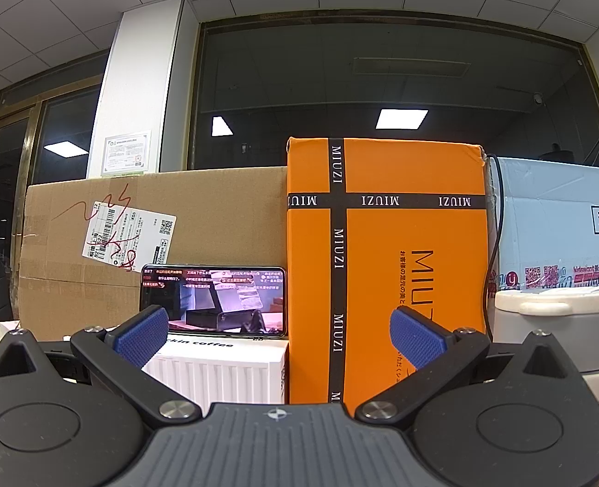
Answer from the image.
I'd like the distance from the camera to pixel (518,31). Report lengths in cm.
200.4 cm.
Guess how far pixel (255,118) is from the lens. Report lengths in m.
3.359 m.
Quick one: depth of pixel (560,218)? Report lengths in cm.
33.1 cm.
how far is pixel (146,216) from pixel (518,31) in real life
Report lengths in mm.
3075 mm.
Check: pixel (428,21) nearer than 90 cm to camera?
No.
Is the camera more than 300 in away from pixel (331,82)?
No.
